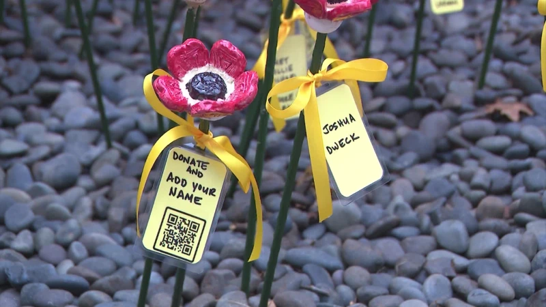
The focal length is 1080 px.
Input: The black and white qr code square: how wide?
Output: 0.039 m
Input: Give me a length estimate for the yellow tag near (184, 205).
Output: 0.085 m
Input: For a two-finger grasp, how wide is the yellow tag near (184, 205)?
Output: 0.049 m
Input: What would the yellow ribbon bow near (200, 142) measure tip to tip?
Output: 0.154 m
